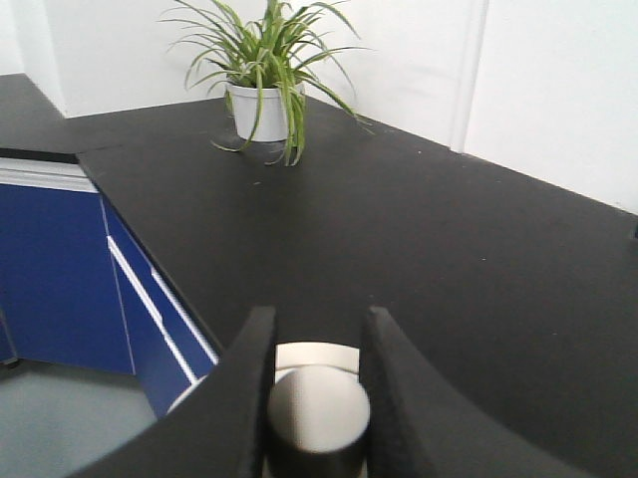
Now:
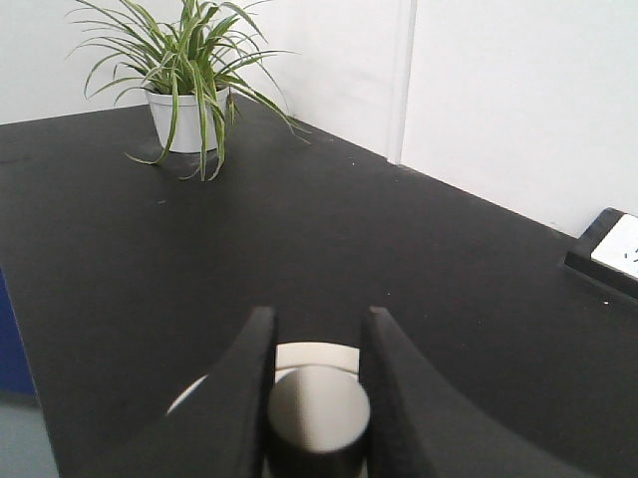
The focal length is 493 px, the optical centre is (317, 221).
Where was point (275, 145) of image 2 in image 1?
[343, 135]
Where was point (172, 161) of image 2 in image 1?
[254, 149]
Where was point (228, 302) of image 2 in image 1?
[343, 264]
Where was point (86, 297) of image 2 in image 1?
[221, 258]
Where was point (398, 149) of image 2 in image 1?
[461, 139]
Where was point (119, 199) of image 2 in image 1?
[218, 180]
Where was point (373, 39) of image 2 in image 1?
[440, 37]
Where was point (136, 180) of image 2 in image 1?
[227, 165]
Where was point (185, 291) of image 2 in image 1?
[304, 255]
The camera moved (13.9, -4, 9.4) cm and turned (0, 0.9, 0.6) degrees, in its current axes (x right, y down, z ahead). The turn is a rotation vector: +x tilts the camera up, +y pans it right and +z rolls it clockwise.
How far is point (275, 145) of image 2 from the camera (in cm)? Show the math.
Same point in image 1: (343, 135)
Lens distortion: small
Corrected for the turn = (343, 135) rotated by (0, -0.9, -0.6) degrees = (334, 135)
Disparity in x = 334 − 275 = 59 px
Pixels from centre = 334 − 317 = 17 px
Depth = (focal length × move right − pixels from centre × move ahead) ÷ disparity = (493 × 13.9 − 17 × 9.4) ÷ 59 = (6852.7 − 159.8) ÷ 59 = 6692.9 ÷ 59 = 113.4 cm
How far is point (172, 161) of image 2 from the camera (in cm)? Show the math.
Same point in image 1: (254, 149)
Lens distortion: small
Corrected for the turn = (254, 149) rotated by (0, -0.9, -0.6) degrees = (245, 150)
Disparity in x = 245 − 172 = 73 px
Pixels from centre = 245 − 317 = -72 px
Depth = (focal length × move right − pixels from centre × move ahead) ÷ disparity = (493 × 13.9 − (-72) × 9.4) ÷ 73 = (6852.7 − (-676.8)) ÷ 73 = 7529.5 ÷ 73 = 103.1 cm
